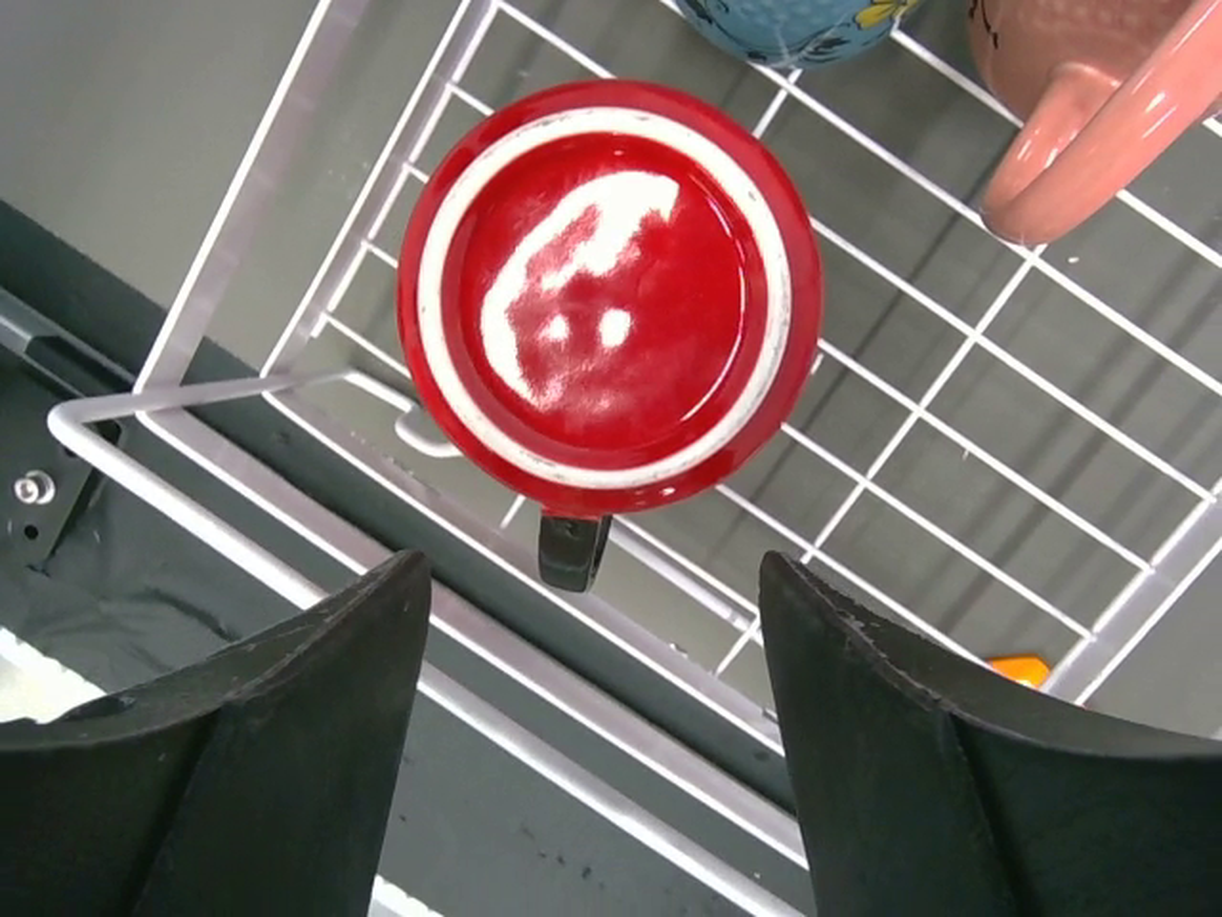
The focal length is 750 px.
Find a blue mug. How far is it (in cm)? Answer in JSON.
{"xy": [783, 33], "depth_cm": 17.8}
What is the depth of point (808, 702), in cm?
11.2
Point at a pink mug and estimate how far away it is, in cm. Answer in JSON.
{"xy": [1131, 100], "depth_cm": 13.3}
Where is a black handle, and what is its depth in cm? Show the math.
Pixel: (569, 543)
Edges: (538, 552), (601, 554)
Size in the image = sqrt((601 - 538)^2 + (554 - 552)^2) = 63 px
Actual size ≈ 1.5 cm
Depth = focal length * actual size / size in the image = 750 * 1.5 / 63 = 17.9 cm
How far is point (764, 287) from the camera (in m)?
0.14
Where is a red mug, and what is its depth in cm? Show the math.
Pixel: (613, 277)
Edges: (469, 134), (736, 466)
Size in the image = sqrt((736 - 469)^2 + (466 - 134)^2) = 426 px
Actual size ≈ 8.4 cm
Depth = focal length * actual size / size in the image = 750 * 8.4 / 426 = 14.8 cm
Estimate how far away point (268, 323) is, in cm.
28.0
